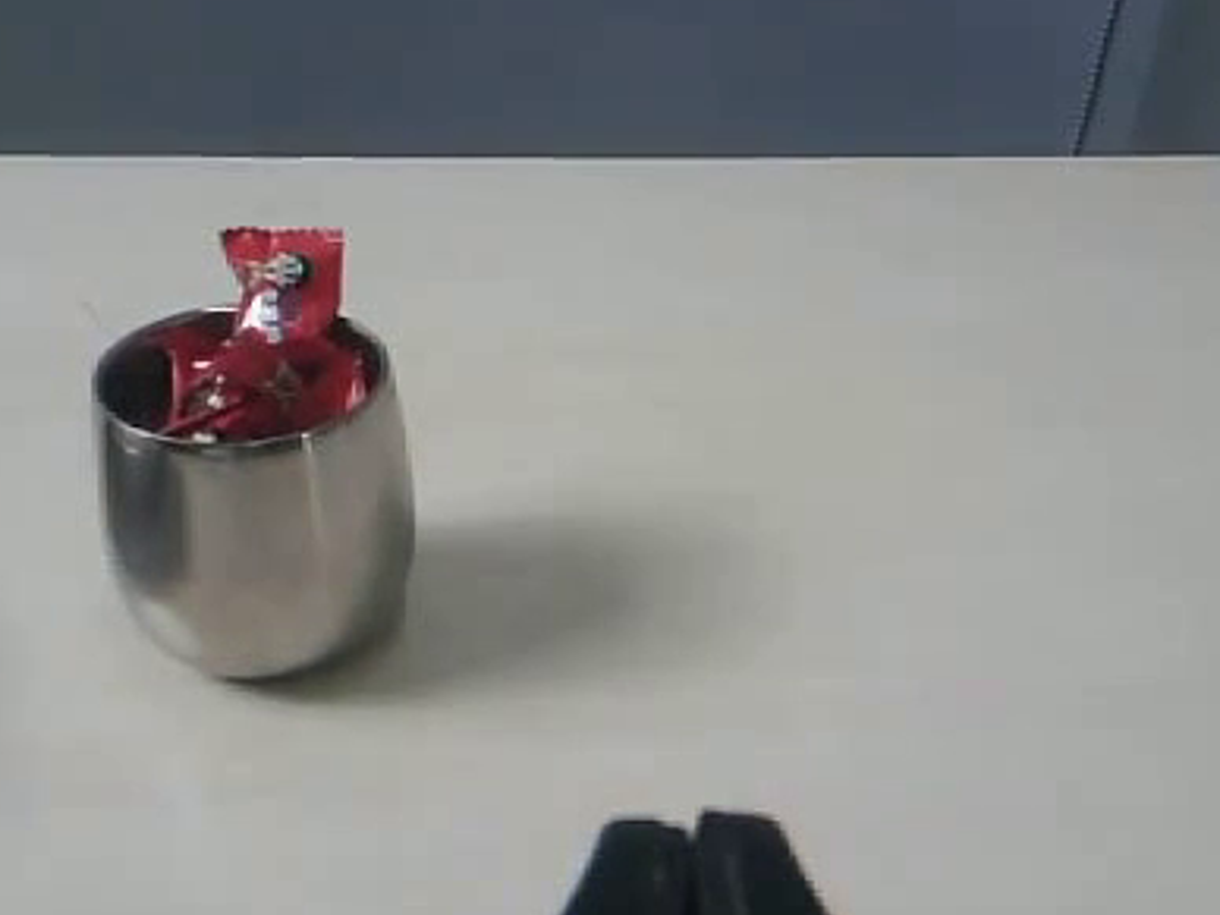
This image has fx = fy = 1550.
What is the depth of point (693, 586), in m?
0.430
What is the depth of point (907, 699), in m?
0.398
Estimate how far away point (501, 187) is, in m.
0.640
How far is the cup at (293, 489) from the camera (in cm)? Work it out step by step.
Real size ≈ 6.9 cm
Endpoints: (102, 501), (409, 483)
Size in pixels = √((409 - 102)² + (501 - 483)²) = 308 px
Distance from the camera = focal length · real size / size in pixels = 1550 · 6.9 / 308 = 34.7 cm
